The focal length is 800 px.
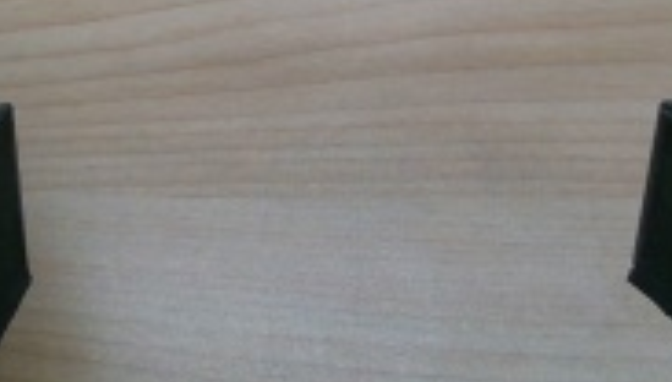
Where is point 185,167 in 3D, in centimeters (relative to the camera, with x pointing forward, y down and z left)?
(16.1, -0.5, 3.1)

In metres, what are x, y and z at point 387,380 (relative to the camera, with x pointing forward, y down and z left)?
(0.143, 0.032, -0.008)

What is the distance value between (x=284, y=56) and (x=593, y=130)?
2.60 inches

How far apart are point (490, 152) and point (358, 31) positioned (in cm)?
4.0

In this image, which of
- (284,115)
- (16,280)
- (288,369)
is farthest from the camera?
(284,115)

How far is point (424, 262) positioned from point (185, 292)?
0.045 meters

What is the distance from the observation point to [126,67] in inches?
6.77

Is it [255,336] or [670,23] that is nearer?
[255,336]

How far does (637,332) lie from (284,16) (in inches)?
3.78

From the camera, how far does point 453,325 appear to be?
14.8 centimetres

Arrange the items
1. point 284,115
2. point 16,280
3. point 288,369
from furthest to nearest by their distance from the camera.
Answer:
1. point 284,115
2. point 288,369
3. point 16,280

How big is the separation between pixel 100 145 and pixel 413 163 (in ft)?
0.211

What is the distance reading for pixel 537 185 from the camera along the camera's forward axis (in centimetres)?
16.1

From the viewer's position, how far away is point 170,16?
179 millimetres

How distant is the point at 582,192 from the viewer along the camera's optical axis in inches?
6.33

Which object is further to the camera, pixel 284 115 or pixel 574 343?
pixel 284 115

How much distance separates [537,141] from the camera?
0.166m

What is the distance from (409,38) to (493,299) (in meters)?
0.061

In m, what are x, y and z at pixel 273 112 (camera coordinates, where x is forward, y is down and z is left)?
(0.168, -0.017, 0.013)

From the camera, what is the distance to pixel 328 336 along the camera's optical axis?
146mm

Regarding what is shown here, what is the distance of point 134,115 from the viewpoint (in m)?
0.166

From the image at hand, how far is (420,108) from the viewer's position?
0.555 feet

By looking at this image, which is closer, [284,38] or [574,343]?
[574,343]
